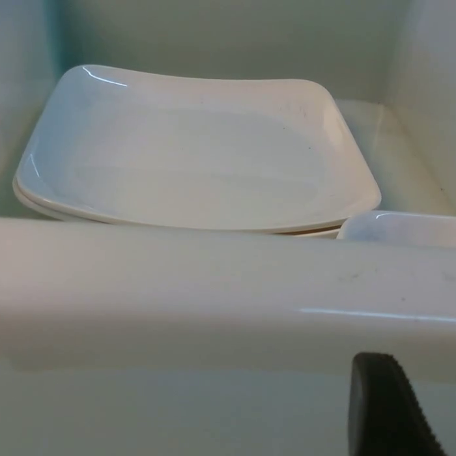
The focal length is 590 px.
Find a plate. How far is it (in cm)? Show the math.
Position in the image: (159, 150)
Endpoints: (31, 139), (365, 163)
Apparent span = √((365 − 31)² + (163 − 139)²) = 335 px
Physical span ≈ 22.5 cm
Depth = focal length × physical span / apparent span = 590 × 22.5 / 335 = 39.6 cm
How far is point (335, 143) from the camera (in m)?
0.435
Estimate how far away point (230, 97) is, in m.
0.487
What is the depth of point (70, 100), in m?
0.446
